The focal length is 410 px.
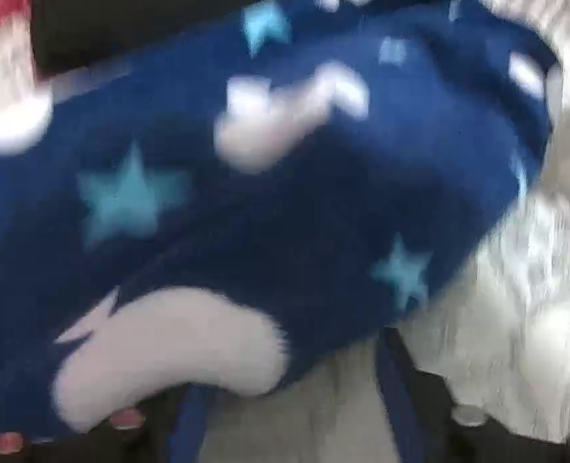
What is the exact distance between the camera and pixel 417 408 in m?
0.080

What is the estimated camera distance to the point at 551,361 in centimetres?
15.2

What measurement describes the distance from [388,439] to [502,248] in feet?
0.393

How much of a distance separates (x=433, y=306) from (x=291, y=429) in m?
0.085

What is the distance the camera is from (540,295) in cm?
17.6

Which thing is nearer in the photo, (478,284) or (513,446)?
(513,446)

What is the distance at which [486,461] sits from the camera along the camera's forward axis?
0.061m

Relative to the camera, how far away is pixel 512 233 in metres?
0.203

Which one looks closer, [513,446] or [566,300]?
[513,446]

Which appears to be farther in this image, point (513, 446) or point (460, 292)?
point (460, 292)

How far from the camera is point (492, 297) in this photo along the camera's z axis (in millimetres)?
178

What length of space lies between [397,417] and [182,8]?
35.1cm

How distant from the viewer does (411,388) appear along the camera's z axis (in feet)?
0.285

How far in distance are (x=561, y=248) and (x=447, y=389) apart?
0.164 m

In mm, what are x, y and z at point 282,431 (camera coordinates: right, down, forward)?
(-1, 75, 142)

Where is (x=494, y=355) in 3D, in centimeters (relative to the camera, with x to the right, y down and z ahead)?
(9.1, 5.4, 15.8)

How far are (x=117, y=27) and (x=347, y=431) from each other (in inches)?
13.27

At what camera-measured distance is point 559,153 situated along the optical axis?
242 millimetres

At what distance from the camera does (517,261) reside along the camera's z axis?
0.191m

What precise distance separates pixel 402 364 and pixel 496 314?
0.336ft

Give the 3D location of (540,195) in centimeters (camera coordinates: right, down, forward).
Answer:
(15.8, -2.4, 22.1)
